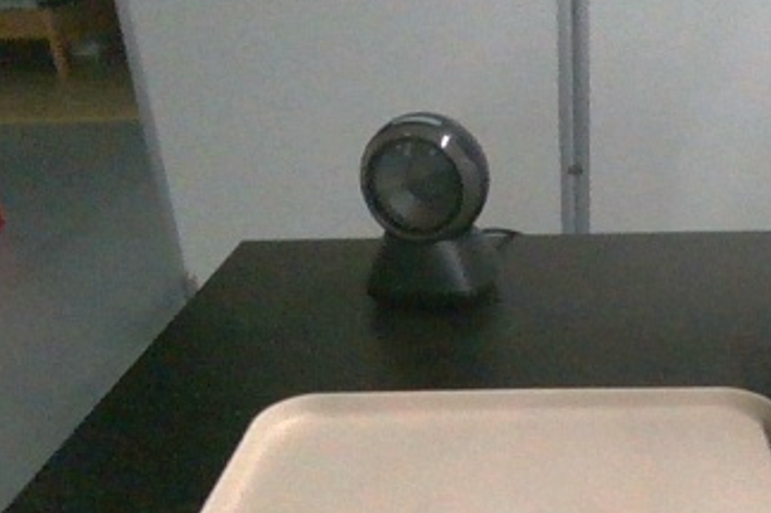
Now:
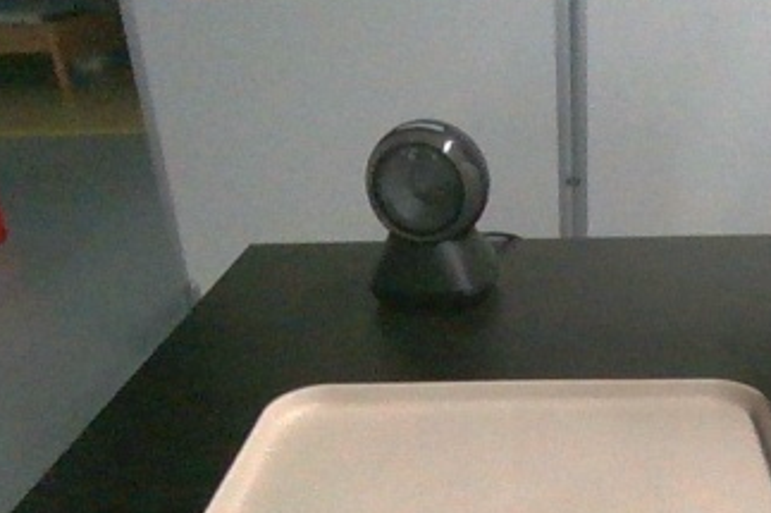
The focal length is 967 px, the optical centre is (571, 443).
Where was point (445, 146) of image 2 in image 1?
[442, 141]
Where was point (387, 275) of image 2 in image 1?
[383, 275]
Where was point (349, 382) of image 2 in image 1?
[343, 390]
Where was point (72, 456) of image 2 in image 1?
[52, 471]
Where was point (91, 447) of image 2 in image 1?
[73, 460]
